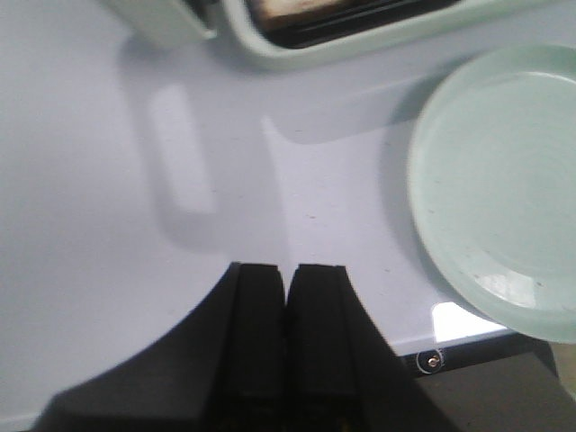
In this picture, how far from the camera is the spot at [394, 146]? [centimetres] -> Approx. 30.6 centimeters
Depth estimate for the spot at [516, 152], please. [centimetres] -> Approx. 29.8 centimeters
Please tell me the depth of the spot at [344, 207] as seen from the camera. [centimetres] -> Approx. 30.2 centimeters
